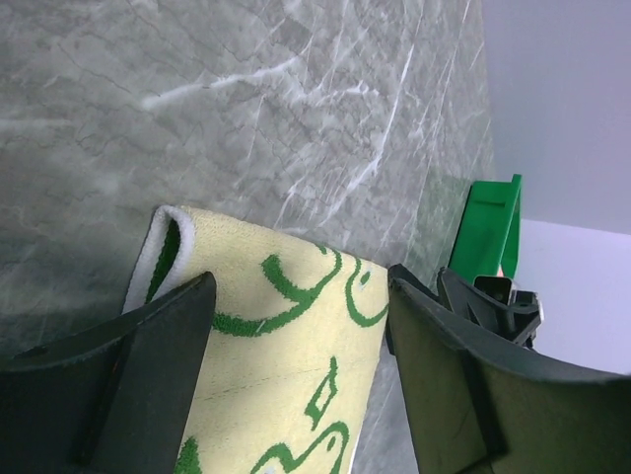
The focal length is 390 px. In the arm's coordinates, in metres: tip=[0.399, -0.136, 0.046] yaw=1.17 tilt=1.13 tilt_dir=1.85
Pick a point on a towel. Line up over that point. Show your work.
Towel: at (292, 355)
Going straight down, the gripper lands at: (242, 270)
Gap right in the picture ≈ 0.034 m
Gap up in the picture ≈ -0.058 m
Picture right, in the arm's axes = (cos(yaw), sin(yaw)) = (cos(1.17), sin(1.17)) = (0.390, 0.921)
Picture up, in the arm's axes = (-sin(yaw), cos(yaw)) = (-0.921, 0.390)
Move = gap right * picture right + gap up * picture up = 0.034 * (0.390, 0.921) + (-0.058) * (-0.921, 0.390) = (0.067, 0.009) m
Goal = tip + move = (0.399, -0.136) + (0.067, 0.009) = (0.466, -0.127) m
Length of the move = sqrt(0.067^2 + 0.009^2) = 0.068 m
Lined up before moving (within 0.02 m)? 0.068 >= 0.02, so no
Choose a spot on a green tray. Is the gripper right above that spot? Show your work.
Green tray: at (487, 241)
Going straight down, the gripper lands at: (242, 270)
Gap right in the picture ≈ 0.417 m
Gap up in the picture ≈ -0.080 m, after correcting for the viewing angle (in raw pixels, the point is above the landing spot)
Picture right, in the arm's axes = (cos(yaw), sin(yaw)) = (cos(1.17), sin(1.17)) = (0.390, 0.921)
Picture up, in the arm's axes = (-sin(yaw), cos(yaw)) = (-0.921, 0.390)
Move = gap right * picture right + gap up * picture up = 0.417 * (0.390, 0.921) + (-0.080) * (-0.921, 0.390) = (0.236, 0.353) m
Goal = tip + move = (0.399, -0.136) + (0.236, 0.353) = (0.635, 0.217) m
Length of the move = sqrt(0.236^2 + 0.353^2) = 0.425 m
Lined up (within 0.02 m)? 0.425 >= 0.02, so no
